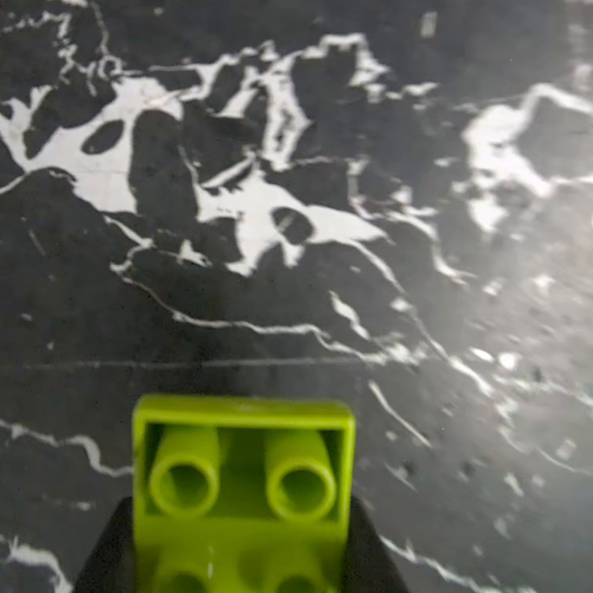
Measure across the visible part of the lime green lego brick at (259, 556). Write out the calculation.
True size: about 3.0 cm
Opposite edges: (137, 556), (341, 556)
Apparent size = 341 - 137 = 204 px
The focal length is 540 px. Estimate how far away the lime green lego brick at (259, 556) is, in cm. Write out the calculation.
Depth = focal length * true size / apparent size = 540 * 3.0 / 204 = 7.9 cm
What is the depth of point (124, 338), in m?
0.118
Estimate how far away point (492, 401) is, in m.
0.123
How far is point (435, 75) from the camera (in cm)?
11.0
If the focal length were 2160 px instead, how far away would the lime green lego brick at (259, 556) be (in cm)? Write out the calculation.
Depth = focal length * true size / apparent size = 2160 * 3.0 / 204 = 31.8 cm
